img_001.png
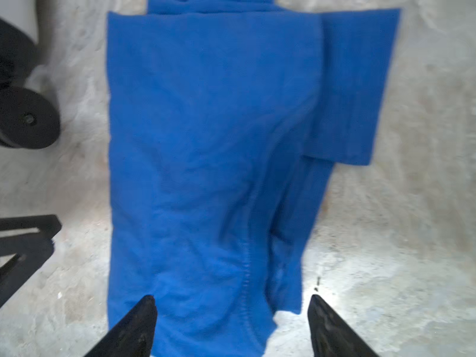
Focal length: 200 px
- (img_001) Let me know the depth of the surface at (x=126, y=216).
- 17.6 cm
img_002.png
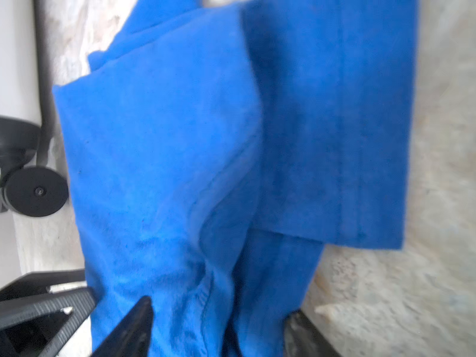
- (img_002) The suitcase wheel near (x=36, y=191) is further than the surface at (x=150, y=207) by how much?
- 9.0 cm
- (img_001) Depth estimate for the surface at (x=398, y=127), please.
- 14.2 cm
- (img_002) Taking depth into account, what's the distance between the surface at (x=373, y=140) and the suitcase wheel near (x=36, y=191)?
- 31.5 cm
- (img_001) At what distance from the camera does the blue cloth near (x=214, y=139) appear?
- 15.5 cm
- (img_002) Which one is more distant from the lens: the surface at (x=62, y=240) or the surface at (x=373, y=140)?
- The surface at (x=62, y=240)
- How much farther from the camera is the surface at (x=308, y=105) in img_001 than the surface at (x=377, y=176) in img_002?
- 7.0 cm
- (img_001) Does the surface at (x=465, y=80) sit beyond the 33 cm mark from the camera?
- No
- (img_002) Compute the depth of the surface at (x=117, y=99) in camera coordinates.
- 12.4 cm
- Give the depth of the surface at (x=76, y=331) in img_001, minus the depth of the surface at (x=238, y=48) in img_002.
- 14.3 cm
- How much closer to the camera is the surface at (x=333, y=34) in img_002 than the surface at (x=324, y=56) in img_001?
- 7.3 cm
